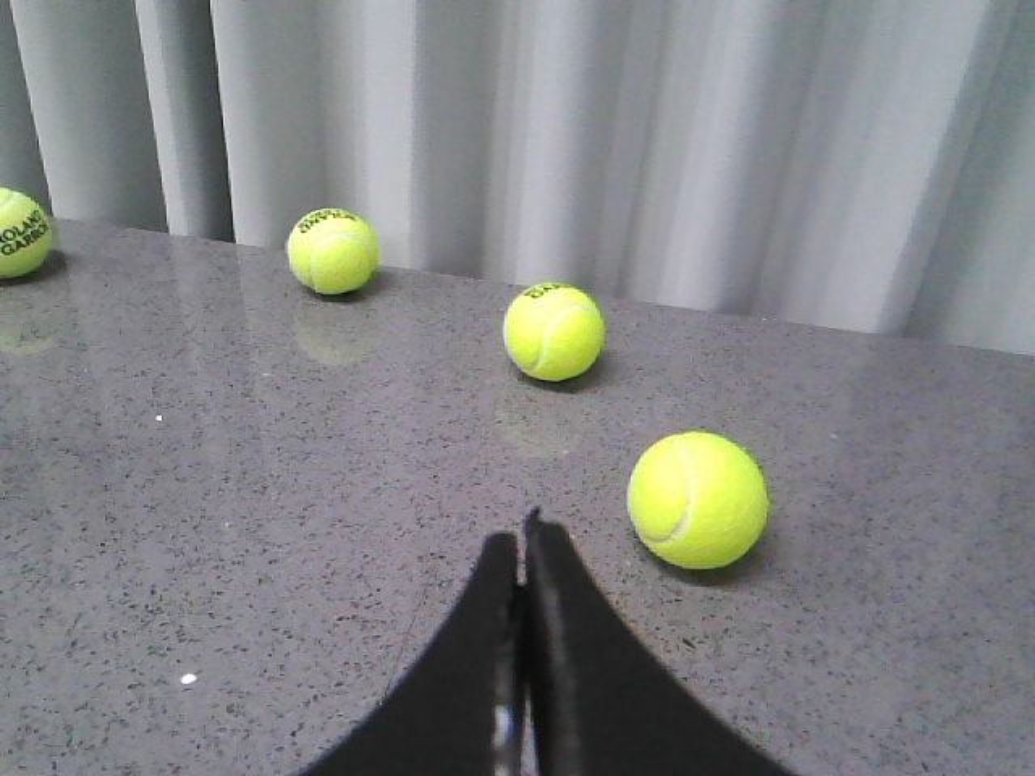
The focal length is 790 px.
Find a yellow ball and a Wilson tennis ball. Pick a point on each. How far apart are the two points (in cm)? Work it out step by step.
Yellow ball: at (699, 500), depth ≈ 36.9 cm
Wilson tennis ball: at (332, 246), depth ≈ 59.9 cm
Offset across the image ≈ 26.9 cm
Depth offset = 59.9 - 36.9 = 23.0 cm
Total distance = sqrt(offset across the image^2 + depth offset^2) = sqrt(26.9^2 + 23.0^2) = 35.4 cm
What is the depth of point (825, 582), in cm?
40.1
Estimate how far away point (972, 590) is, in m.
0.404
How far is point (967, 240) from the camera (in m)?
0.630
